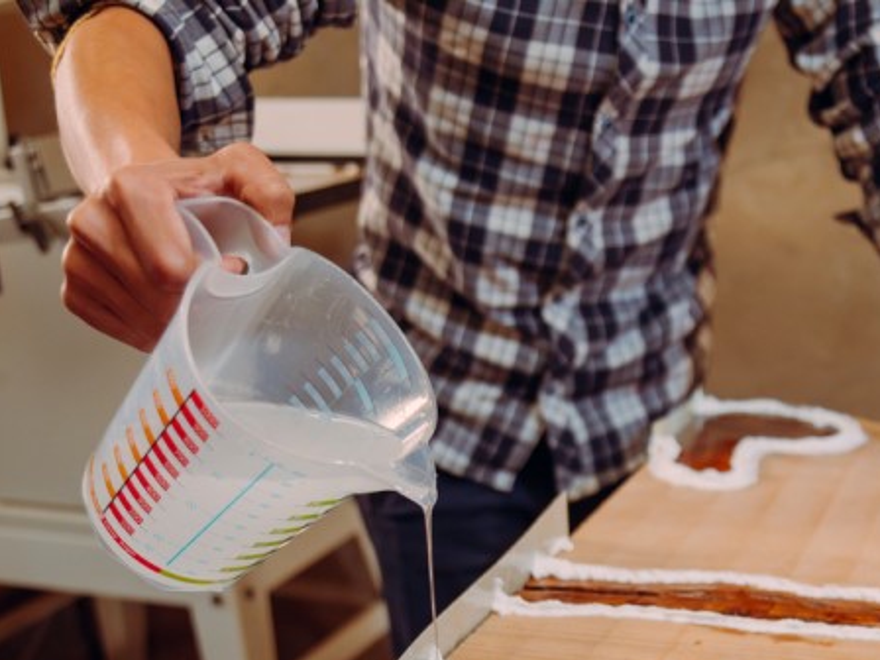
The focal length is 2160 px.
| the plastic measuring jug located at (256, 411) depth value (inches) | 39 |
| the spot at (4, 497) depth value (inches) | 73 |
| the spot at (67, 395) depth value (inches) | 70 |
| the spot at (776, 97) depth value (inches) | 78 |
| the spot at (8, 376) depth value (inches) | 71 |
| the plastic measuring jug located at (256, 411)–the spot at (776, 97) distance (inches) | 43 |
